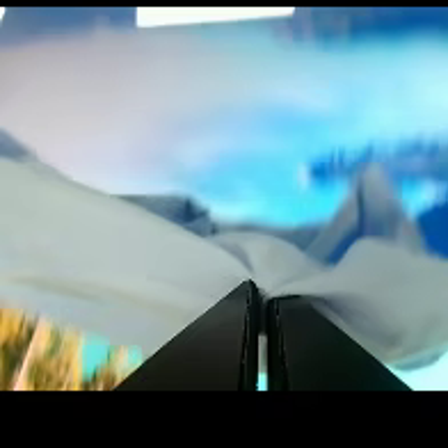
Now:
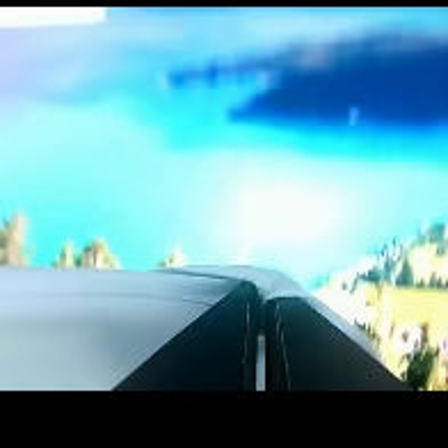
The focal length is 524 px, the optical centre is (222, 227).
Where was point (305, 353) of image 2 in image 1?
on the gripper
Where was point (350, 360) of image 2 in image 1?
on the gripper
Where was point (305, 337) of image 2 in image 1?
on the gripper
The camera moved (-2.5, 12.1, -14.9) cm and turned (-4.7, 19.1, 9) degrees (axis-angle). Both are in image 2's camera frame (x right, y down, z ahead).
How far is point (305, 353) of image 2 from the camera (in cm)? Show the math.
Same point in image 1: it moves with the camera, so can't triangulate
Estimated depth ≈ 12.2 cm
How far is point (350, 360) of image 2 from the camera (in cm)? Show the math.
Same point in image 1: it moves with the camera, so can't triangulate
Estimated depth ≈ 11.5 cm
